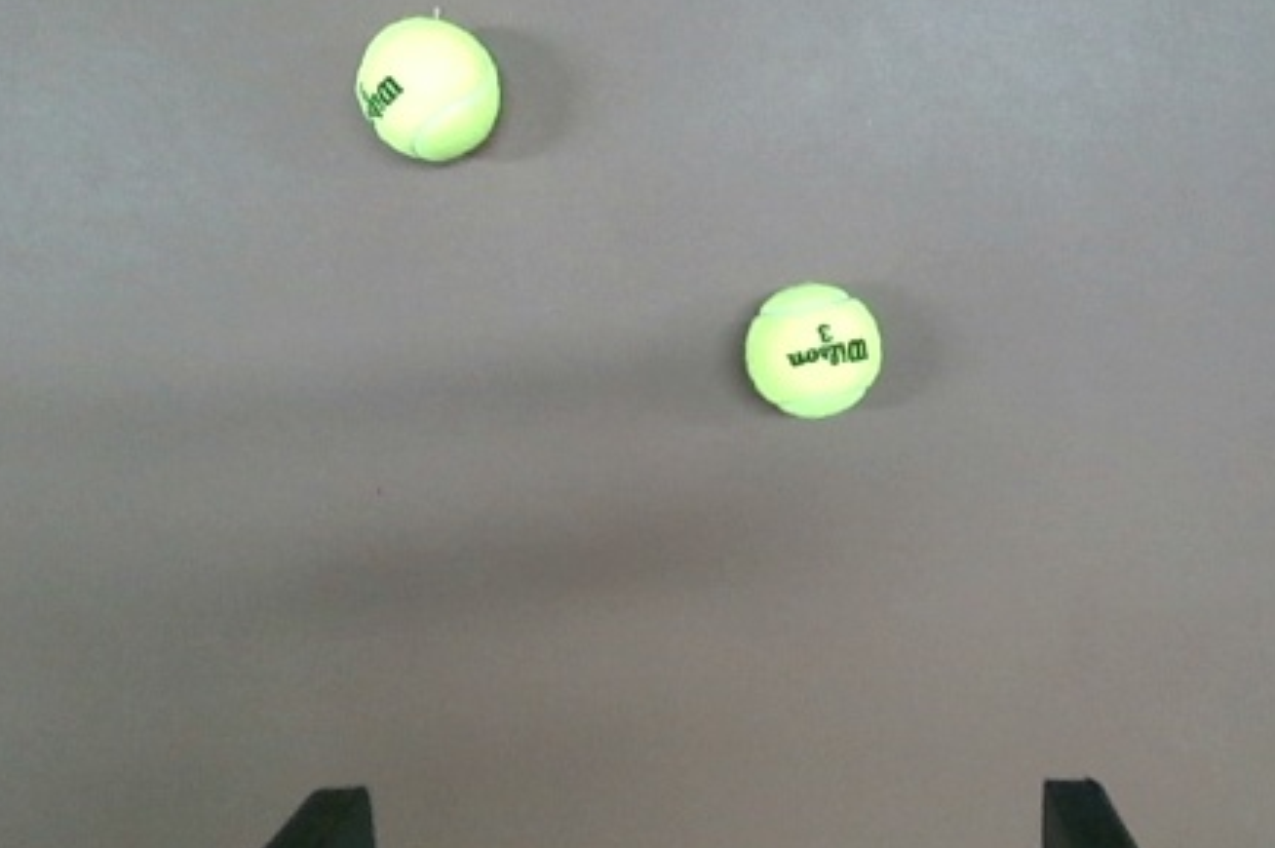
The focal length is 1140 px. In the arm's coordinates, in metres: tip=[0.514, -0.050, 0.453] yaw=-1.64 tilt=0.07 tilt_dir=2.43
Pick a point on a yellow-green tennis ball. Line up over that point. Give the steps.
Yellow-green tennis ball: pixel (814, 340)
Spot straight below the gripper: (788, 372)
Error right in the image ≈ 0.012 m
Error up in the image ≈ 0.016 m
Image right, in the arm's axes = (cos(yaw), sin(yaw)) = (cos(-1.64), sin(-1.64)) = (-0.069, -0.998)
Image up, in the arm's axes = (-sin(yaw), cos(yaw)) = (0.998, -0.069)
Move = error right · image right + error up · image up = 0.012 · (-0.069, -0.998) + 0.016 · (0.998, -0.069) = (0.015, -0.013) m
Goal = tip + move = (0.514, -0.050) + (0.015, -0.013) = (0.529, -0.063) m
Distance to move = √(0.015² + (-0.013)²) = 0.01985 m
Lined up already (within 0.02 m)? 0.01985 < 0.02, so yes
